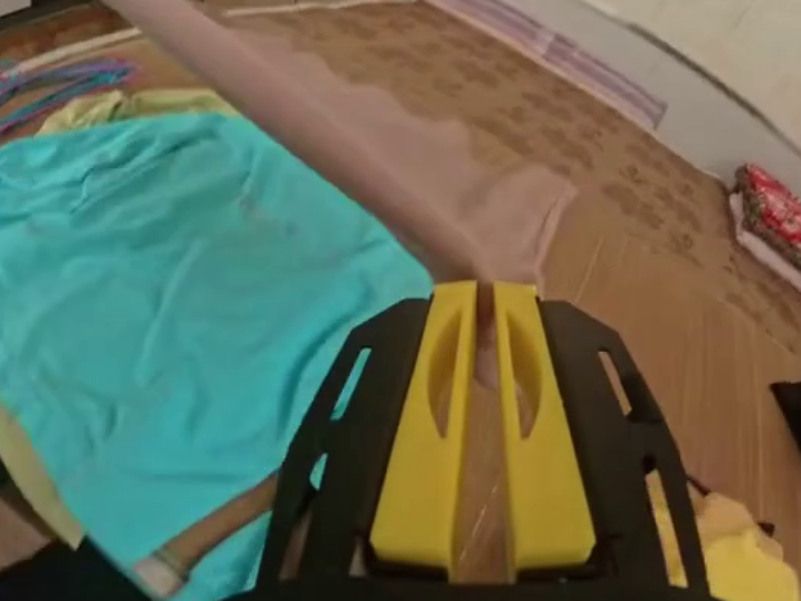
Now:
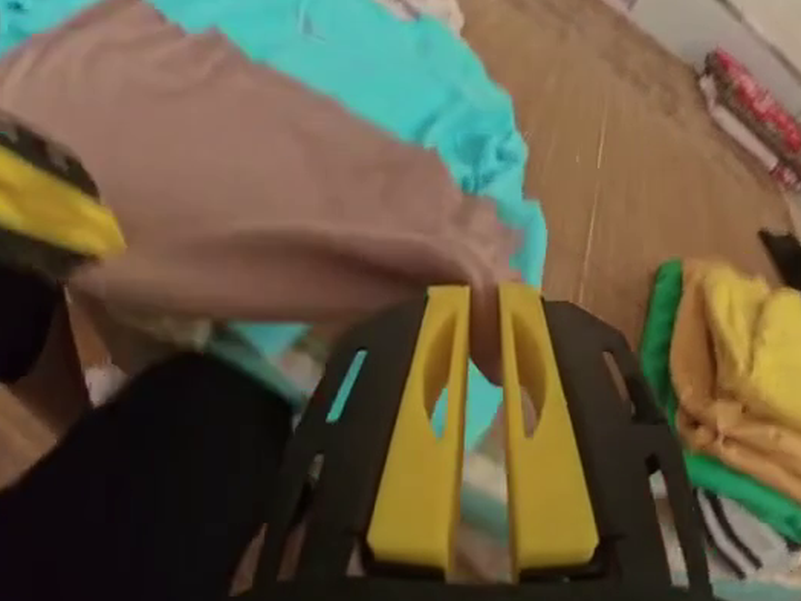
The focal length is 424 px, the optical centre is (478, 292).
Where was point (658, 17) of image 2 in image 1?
[684, 134]
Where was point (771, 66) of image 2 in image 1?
out of view
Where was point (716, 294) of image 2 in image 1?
hidden
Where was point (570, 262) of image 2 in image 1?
[490, 470]
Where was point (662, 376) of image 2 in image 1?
out of view
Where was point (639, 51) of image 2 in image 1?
[659, 175]
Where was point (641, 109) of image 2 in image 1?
[643, 252]
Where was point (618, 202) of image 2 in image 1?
hidden
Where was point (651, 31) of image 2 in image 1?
[679, 148]
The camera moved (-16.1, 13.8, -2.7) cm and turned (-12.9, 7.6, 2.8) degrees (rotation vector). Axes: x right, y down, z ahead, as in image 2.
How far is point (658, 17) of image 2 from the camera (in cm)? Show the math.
In image 1: (684, 134)
Lens distortion: too large to triangulate
Depth ≈ 156.8 cm
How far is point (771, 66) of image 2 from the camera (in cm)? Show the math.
In image 1: out of view, so can't triangulate
Depth ≈ 153.0 cm
